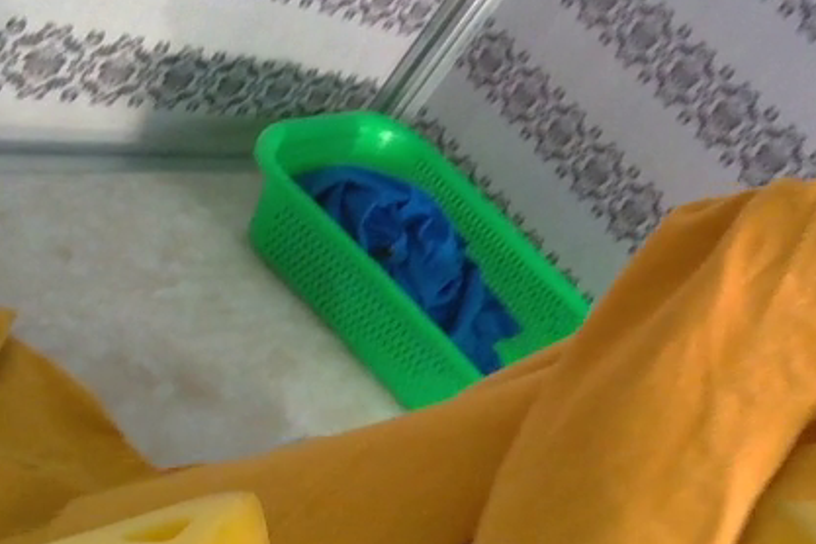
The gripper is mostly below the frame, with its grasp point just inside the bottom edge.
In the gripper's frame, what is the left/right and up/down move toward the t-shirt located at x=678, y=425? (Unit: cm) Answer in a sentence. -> Move the gripper 3.7 centimetres to the right and 3.8 centimetres down.
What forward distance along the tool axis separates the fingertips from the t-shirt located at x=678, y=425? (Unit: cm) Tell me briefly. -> 6.9 centimetres in the pointing direction.
